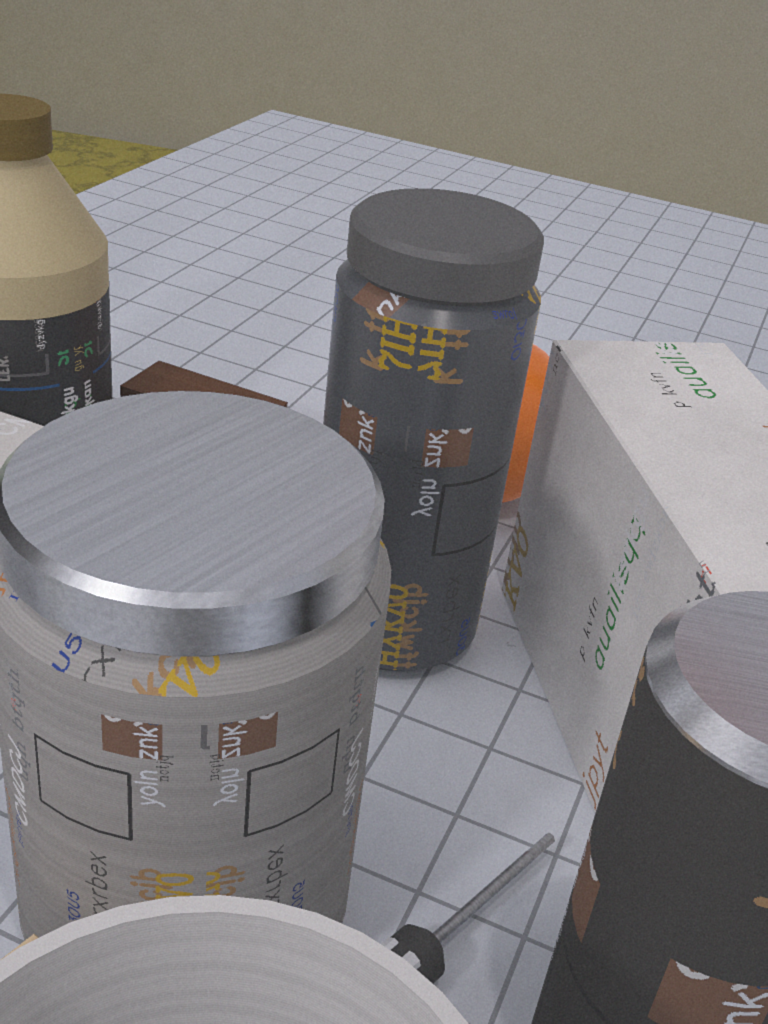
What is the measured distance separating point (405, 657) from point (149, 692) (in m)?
0.178

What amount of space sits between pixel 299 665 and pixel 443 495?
0.136 m

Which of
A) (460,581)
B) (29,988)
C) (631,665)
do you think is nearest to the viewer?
(29,988)

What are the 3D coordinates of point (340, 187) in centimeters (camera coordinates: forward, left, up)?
(79.9, 3.0, 22.5)

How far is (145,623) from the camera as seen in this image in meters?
0.205

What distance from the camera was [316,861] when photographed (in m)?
0.257

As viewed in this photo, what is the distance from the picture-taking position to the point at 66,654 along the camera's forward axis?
213mm

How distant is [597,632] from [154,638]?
6.79 inches

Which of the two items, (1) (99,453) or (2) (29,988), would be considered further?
(1) (99,453)

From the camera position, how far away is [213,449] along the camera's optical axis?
24.4cm

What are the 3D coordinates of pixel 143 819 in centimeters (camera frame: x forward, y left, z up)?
(22.8, 4.8, -6.1)

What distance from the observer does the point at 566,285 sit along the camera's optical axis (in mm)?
694

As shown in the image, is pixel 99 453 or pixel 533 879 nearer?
pixel 99 453

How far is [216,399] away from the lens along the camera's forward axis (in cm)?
26.2

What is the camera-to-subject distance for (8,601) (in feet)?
0.729

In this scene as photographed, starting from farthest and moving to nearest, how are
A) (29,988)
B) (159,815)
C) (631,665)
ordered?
1. (631,665)
2. (159,815)
3. (29,988)

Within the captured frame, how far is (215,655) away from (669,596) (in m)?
0.134

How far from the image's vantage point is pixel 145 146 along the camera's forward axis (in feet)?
11.003

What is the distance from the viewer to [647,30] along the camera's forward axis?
297.6 centimetres

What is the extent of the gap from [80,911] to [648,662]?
136 mm

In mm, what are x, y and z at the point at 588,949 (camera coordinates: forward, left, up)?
(231, -41, -88)

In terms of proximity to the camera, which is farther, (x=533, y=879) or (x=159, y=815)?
(x=533, y=879)
